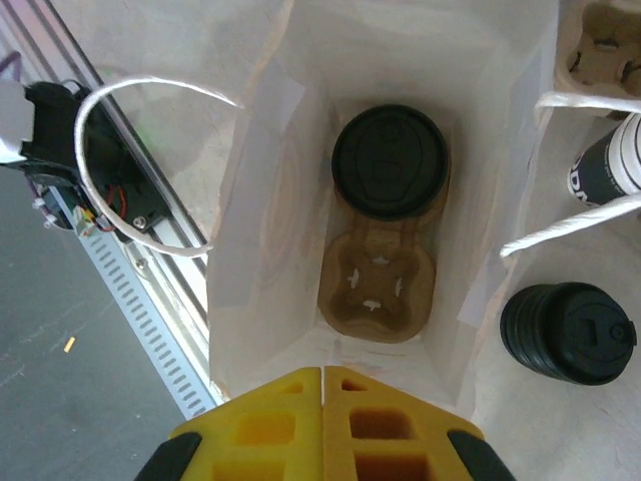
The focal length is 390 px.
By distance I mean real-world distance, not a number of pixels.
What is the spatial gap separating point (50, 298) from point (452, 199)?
48.8cm

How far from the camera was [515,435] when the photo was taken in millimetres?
403

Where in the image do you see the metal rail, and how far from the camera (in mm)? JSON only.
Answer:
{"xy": [131, 261], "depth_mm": 476}

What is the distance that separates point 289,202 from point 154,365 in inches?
12.35

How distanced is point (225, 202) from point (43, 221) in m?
0.438

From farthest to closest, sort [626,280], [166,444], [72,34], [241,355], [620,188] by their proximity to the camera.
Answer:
[72,34] → [626,280] → [620,188] → [241,355] → [166,444]

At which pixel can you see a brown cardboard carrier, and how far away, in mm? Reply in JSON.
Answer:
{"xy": [380, 286], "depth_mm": 427}

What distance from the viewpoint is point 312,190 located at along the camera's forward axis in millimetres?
326

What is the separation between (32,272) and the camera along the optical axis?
49.6cm

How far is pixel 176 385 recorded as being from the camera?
1.512 feet

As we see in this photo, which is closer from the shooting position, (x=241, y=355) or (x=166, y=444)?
(x=166, y=444)

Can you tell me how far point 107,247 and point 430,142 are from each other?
0.400 m

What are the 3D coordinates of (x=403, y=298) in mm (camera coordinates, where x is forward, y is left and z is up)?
(404, -89, -58)

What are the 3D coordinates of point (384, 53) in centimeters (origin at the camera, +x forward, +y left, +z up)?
(25.3, -4.4, 12.2)

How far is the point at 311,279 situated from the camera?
1.191 feet

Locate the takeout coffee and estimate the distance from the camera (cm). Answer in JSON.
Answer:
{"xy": [390, 161], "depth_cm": 29.3}

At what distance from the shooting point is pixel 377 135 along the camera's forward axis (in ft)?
0.968

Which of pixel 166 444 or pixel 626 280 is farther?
pixel 626 280

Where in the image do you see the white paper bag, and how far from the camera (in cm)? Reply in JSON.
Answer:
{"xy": [265, 252], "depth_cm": 24.2}

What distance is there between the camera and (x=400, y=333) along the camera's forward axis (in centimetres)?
38.0

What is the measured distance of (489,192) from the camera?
23.5cm
